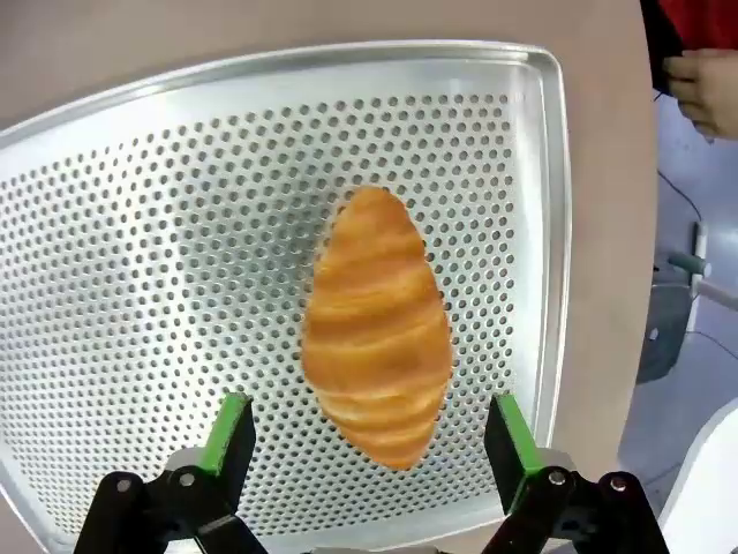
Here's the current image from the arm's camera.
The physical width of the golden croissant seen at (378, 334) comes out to 6 cm.
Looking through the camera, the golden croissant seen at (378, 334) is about 17 cm away.
